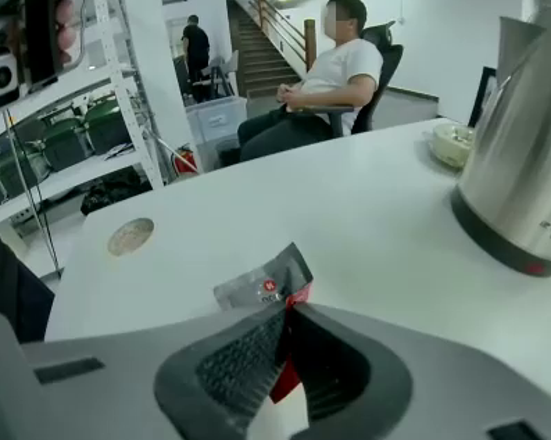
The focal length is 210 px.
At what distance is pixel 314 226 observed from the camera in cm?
19.0

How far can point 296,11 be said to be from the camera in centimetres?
369.1

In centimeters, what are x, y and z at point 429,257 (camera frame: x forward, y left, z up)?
(14.3, -12.4, -3.3)

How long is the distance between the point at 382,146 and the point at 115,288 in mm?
393

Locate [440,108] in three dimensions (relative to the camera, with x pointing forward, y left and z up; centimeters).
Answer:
(248.1, -264.8, 176.2)

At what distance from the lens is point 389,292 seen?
131 millimetres

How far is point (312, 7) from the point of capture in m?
3.273

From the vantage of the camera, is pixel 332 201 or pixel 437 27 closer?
pixel 332 201

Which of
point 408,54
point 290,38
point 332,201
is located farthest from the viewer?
point 290,38

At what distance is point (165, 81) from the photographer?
1.078m

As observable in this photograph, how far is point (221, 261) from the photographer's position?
0.575 ft

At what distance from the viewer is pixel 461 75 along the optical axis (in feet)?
6.249

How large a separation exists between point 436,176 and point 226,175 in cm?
28.4

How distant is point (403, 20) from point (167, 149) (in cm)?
408.1

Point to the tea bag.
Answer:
[264, 283]

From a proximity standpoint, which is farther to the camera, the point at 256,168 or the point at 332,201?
the point at 256,168

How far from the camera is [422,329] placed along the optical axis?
107 millimetres

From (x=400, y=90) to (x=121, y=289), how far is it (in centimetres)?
453.7
